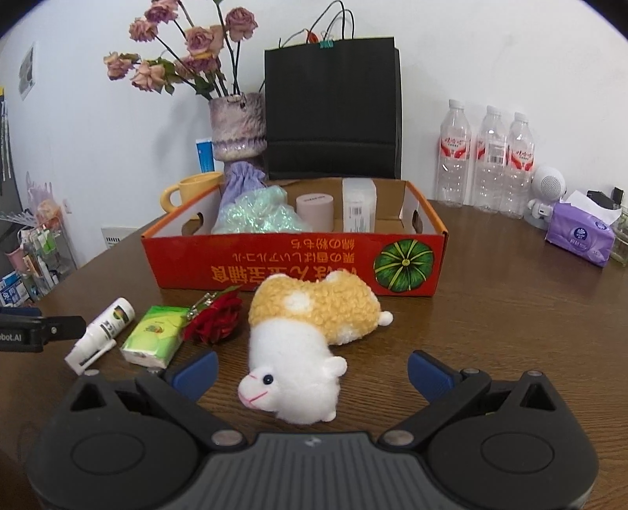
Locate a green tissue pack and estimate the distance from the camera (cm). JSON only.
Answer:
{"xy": [155, 337], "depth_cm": 22.6}

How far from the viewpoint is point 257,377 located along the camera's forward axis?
0.17m

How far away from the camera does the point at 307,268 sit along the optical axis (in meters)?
0.29

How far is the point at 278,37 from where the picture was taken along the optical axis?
1.601ft

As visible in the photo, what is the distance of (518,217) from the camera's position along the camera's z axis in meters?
0.50

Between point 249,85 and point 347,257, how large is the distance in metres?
0.58

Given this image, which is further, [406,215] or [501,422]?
[406,215]

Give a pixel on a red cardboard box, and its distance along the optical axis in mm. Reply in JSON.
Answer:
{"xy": [275, 263], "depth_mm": 287}

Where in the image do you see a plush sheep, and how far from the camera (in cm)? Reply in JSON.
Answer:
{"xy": [310, 341], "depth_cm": 18.3}

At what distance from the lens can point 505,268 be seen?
13.21 inches

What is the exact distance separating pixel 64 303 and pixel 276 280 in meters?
0.35

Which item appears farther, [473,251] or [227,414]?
[473,251]

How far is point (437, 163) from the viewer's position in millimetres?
551

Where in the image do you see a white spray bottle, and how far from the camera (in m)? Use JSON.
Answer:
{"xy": [102, 330], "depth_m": 0.232}

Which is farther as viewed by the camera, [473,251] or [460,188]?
[460,188]

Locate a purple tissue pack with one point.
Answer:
(581, 235)

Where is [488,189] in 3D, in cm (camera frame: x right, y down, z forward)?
(35.8, -19.4, 50.0)

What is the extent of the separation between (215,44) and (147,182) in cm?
62.4

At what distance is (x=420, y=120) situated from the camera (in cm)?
51.1

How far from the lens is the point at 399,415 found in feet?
0.59

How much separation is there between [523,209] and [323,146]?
43.7 cm

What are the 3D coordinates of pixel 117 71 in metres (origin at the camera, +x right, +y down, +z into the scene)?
(-0.444, -0.478, 0.411)
